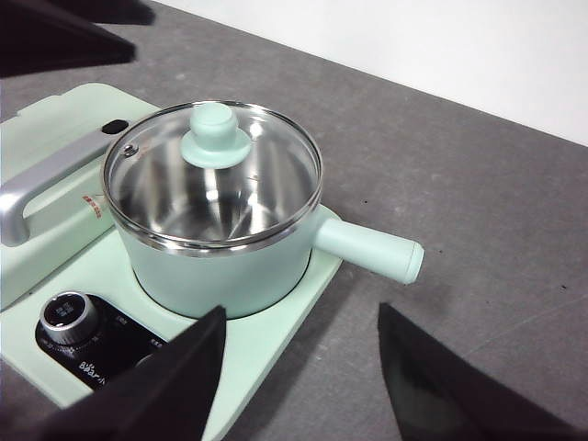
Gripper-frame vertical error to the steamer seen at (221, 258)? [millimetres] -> down by 45
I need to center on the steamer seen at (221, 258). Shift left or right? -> left
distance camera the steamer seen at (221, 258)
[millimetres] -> 261
